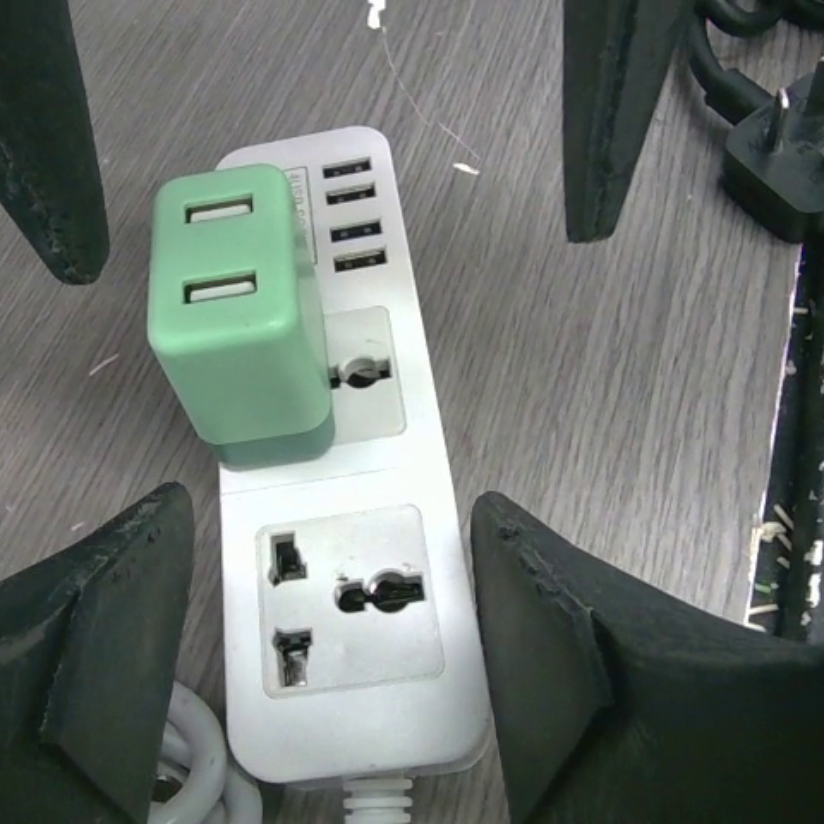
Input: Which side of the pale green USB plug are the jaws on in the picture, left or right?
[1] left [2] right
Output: [2] right
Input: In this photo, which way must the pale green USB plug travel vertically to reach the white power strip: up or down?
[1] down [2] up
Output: [1] down
